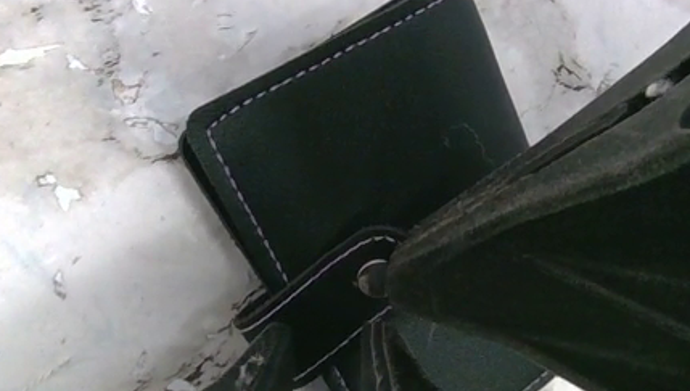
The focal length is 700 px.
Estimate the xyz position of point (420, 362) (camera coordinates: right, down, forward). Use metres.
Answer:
(0.019, 0.041, 0.167)

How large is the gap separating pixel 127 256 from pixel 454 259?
0.229 ft

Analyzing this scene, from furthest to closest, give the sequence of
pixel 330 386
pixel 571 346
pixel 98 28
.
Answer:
pixel 330 386
pixel 98 28
pixel 571 346

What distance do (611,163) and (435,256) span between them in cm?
4.4

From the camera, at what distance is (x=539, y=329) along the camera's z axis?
124 millimetres

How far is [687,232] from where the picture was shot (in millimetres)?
94

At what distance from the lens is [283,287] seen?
0.492 feet

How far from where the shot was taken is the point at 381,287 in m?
0.154

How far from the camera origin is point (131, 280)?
14.9 cm

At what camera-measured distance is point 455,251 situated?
0.125 m

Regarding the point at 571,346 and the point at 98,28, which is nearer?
the point at 571,346

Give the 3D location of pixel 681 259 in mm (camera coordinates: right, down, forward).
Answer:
(48, 9, 97)

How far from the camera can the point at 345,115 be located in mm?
152

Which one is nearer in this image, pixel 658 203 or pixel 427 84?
pixel 658 203

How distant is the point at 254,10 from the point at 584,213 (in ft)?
0.286

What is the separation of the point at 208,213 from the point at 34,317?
41mm

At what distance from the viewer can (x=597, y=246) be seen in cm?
10.5

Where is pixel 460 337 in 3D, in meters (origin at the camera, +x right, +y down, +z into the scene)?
(0.029, 0.035, 0.169)

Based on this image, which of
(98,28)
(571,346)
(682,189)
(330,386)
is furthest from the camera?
(330,386)

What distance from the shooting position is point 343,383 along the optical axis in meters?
0.161

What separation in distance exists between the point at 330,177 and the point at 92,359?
0.064 m

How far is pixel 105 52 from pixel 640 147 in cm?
10.4

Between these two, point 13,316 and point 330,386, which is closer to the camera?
point 13,316
